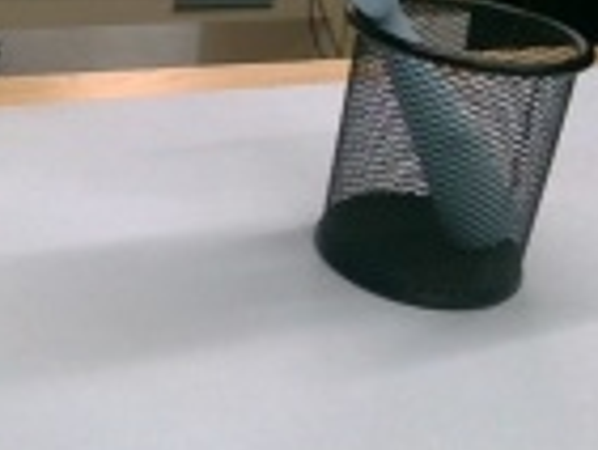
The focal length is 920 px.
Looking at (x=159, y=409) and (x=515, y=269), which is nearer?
(x=159, y=409)

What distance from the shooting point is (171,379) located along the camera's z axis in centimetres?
29.1

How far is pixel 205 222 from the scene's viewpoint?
1.264 ft

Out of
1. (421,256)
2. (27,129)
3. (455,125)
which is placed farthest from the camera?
(27,129)

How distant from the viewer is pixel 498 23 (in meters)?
0.378

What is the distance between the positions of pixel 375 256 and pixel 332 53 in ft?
4.969

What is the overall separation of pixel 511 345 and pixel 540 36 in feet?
0.393

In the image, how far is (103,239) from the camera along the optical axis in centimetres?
36.0

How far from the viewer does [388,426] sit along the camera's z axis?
0.290m

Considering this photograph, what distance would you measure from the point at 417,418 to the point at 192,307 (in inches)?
3.32

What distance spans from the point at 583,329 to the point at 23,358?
0.668ft

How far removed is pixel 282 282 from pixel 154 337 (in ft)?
0.205

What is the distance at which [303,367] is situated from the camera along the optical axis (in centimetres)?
30.9

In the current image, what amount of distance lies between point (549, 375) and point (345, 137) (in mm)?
109

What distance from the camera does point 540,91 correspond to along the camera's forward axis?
32.1cm

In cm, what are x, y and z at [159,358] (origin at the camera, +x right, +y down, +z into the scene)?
(-4.6, 4.3, 30.0)

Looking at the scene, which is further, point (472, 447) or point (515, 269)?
point (515, 269)

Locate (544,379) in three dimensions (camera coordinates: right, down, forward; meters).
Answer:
(0.080, 0.050, 0.327)

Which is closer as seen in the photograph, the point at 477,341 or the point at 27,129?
the point at 477,341

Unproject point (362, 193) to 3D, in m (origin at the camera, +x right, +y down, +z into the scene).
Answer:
(0.022, -0.012, 0.350)

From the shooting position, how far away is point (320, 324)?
0.332 m

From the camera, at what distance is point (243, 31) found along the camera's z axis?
185.1 centimetres

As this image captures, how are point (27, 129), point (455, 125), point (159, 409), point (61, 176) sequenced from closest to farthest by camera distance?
1. point (159, 409)
2. point (455, 125)
3. point (61, 176)
4. point (27, 129)
